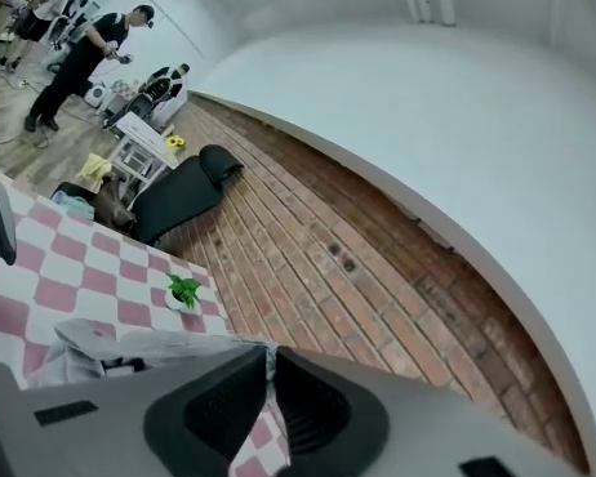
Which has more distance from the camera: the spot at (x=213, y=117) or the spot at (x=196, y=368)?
It would be the spot at (x=213, y=117).
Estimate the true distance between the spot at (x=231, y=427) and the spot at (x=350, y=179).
730 millimeters
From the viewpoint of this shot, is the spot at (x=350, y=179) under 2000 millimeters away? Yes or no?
Yes.
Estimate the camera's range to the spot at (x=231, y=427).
62 millimeters.
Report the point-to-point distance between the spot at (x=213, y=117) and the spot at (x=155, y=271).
roughly 1788 millimeters
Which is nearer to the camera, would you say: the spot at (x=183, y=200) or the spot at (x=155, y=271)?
The spot at (x=155, y=271) is closer.
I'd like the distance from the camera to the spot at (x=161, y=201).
I'd estimate 869 millimeters.
